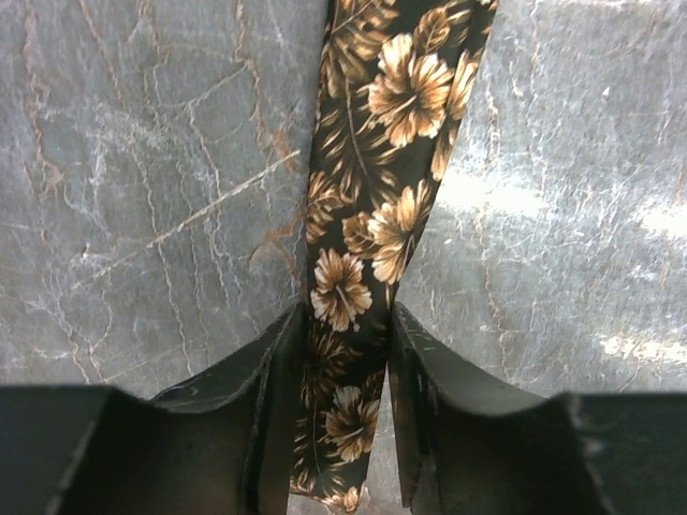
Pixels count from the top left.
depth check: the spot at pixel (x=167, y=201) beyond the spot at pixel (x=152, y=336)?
No.

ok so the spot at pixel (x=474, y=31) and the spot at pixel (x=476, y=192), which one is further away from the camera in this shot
spot at pixel (x=476, y=192)

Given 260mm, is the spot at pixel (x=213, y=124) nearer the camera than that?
Yes.

